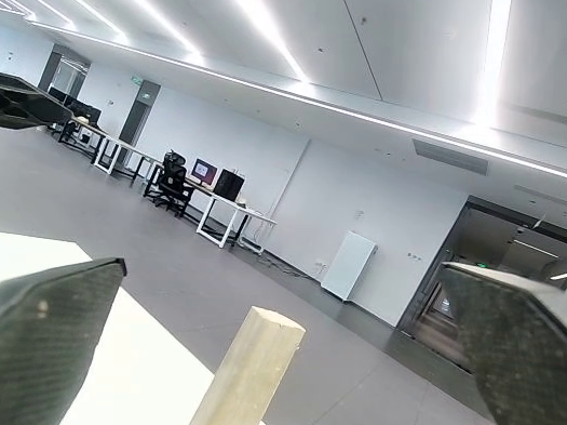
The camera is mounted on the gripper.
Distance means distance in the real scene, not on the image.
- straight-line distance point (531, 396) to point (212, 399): 155 mm
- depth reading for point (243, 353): 173 mm
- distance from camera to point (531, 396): 57 mm
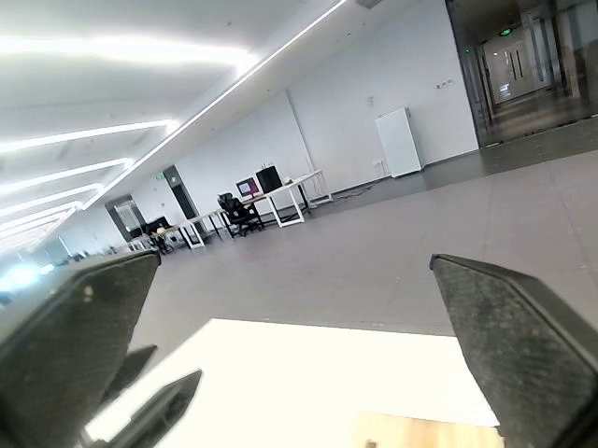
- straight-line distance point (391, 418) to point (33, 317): 376 mm
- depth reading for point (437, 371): 369 mm
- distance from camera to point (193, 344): 707 mm
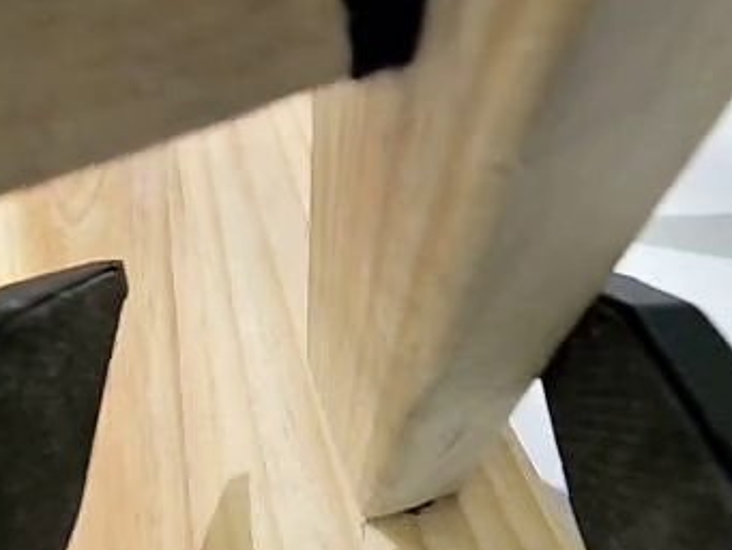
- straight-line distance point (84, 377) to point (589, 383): 64 mm
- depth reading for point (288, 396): 148 mm
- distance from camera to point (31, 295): 75 mm
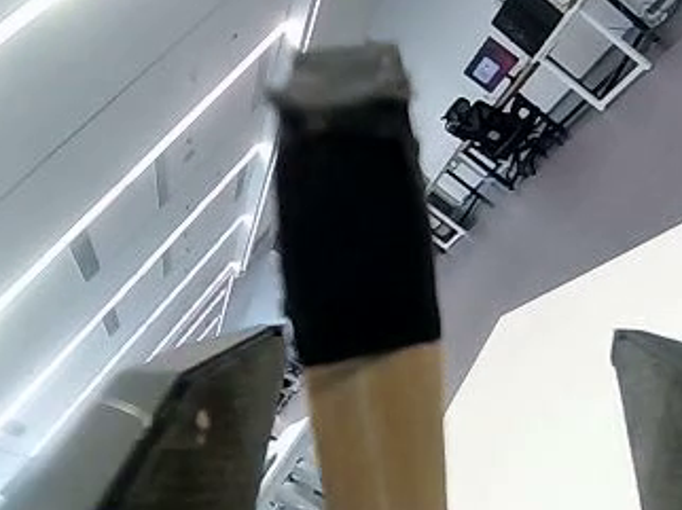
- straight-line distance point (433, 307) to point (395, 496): 26 mm
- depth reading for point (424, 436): 82 mm
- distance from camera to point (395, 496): 83 mm
